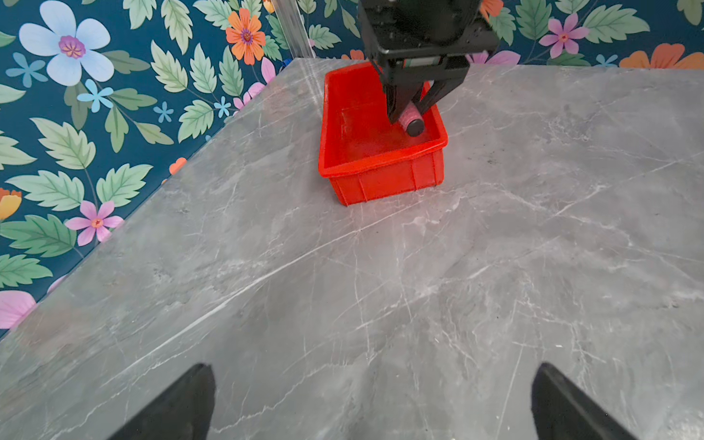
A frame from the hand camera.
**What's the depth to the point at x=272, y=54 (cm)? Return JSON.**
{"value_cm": 66.0}

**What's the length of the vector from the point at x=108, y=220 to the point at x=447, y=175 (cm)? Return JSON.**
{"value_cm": 48.0}

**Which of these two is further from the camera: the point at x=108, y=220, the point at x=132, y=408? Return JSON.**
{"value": "point at x=108, y=220"}

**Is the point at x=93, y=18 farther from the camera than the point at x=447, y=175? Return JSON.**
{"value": true}

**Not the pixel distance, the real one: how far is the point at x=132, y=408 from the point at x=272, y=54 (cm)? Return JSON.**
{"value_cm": 58.9}

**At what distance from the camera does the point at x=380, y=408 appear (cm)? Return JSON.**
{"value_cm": 24.2}

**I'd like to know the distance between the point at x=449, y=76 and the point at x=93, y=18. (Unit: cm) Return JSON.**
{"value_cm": 46.8}

